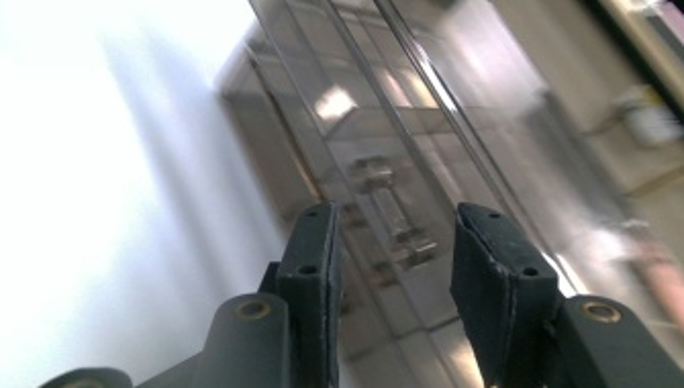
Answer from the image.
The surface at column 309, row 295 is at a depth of seventy-five millimetres.
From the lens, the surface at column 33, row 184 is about one hundred sixty-six millimetres away.
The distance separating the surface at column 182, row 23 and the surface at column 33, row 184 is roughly one hundred thirty-one millimetres.
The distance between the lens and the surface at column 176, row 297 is one hundred seventy-one millimetres.
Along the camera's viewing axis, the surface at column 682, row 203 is one thousand three hundred forty-two millimetres out.
